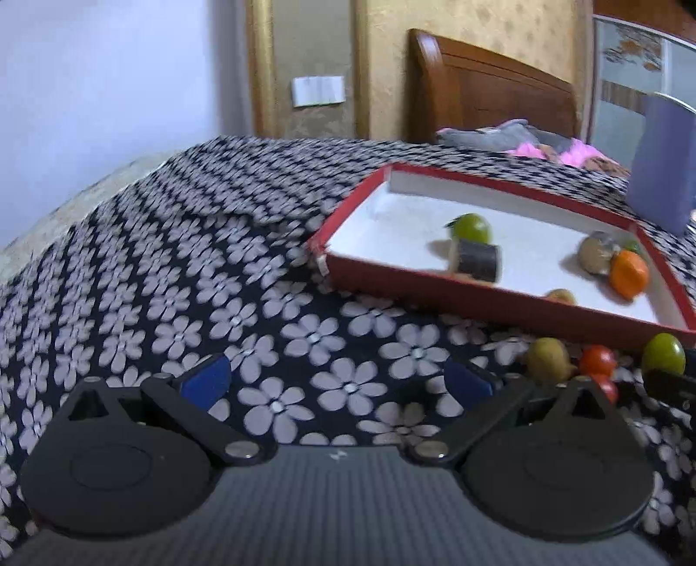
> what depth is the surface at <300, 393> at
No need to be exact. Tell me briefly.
From the lens, the surface at <300, 393> is about 16cm away.
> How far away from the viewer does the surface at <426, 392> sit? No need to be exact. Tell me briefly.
Looking through the camera, the surface at <426, 392> is about 16cm away.
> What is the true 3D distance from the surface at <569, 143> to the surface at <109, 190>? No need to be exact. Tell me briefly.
The vector from the surface at <569, 143> to the surface at <109, 190> has a length of 197cm.
